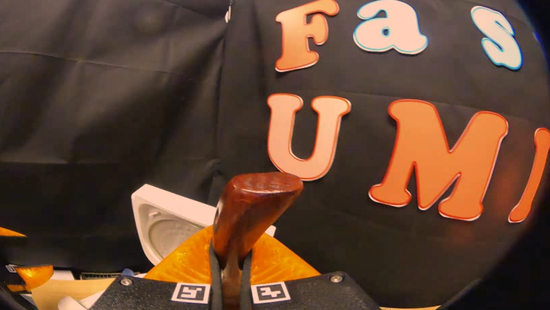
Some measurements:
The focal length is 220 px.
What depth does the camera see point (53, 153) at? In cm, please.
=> 49.0 cm.
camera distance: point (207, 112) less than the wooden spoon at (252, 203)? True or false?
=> False.
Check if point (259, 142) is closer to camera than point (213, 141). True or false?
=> True.
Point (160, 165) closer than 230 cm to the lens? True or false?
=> True.
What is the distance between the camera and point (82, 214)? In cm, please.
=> 61.3 cm.
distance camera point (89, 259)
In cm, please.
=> 63.5 cm.
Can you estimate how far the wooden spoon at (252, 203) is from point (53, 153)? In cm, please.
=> 89.5 cm.
